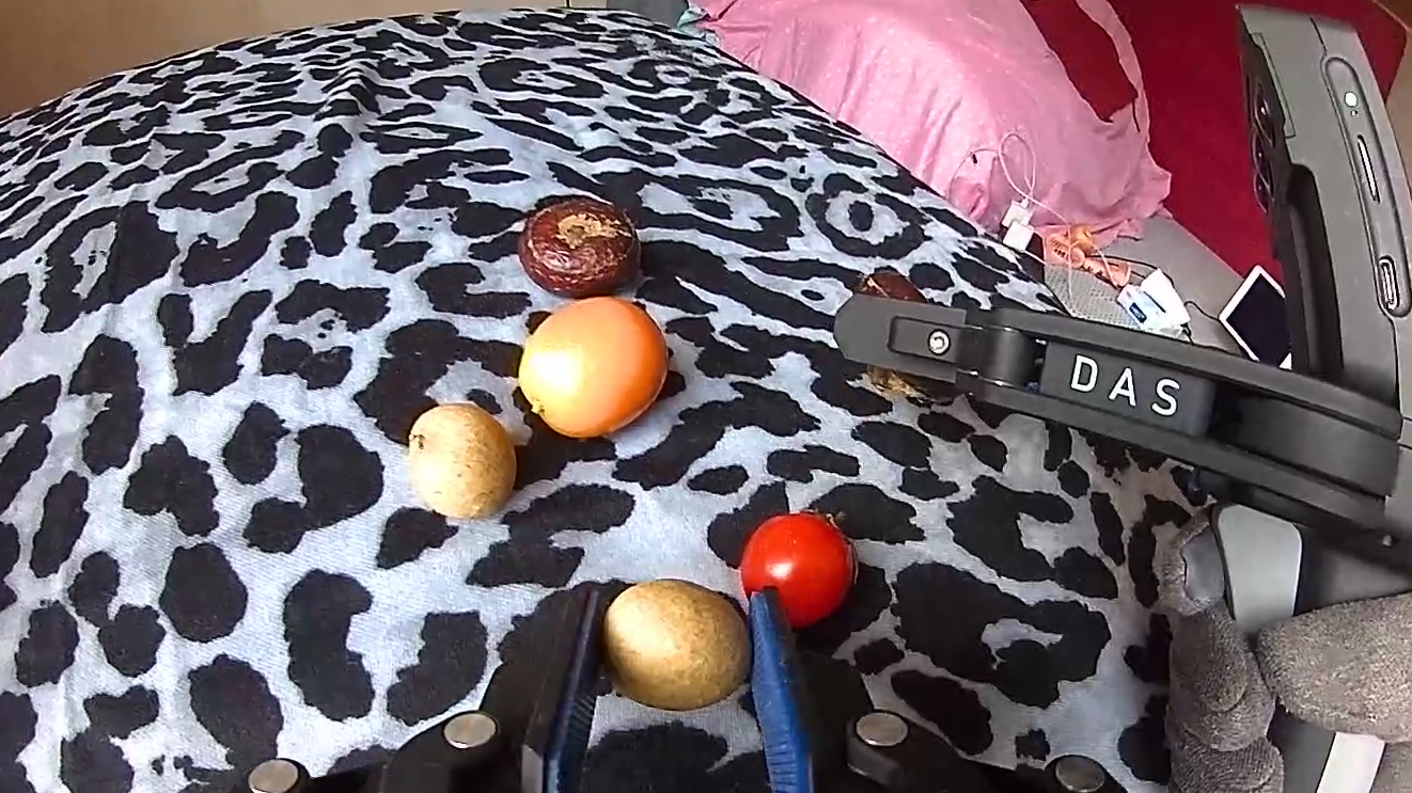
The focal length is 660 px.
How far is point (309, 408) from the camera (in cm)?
17.0
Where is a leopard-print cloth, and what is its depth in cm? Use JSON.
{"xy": [144, 385], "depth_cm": 15.8}
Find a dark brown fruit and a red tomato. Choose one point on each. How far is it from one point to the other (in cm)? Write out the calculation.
Dark brown fruit: pixel (579, 247), depth ~ 21.1 cm
Red tomato: pixel (798, 569), depth ~ 14.9 cm
Offset across the image ~ 11.2 cm
Depth offset = 21.1 - 14.9 = 6.2 cm
Distance = sqrt(offset across the image**2 + depth offset**2) = sqrt(11.2**2 + 6.2**2) = 12.8 cm
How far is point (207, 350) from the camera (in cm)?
17.3
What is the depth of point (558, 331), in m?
0.172
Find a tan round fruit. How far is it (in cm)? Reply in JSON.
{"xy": [675, 644], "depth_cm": 10.8}
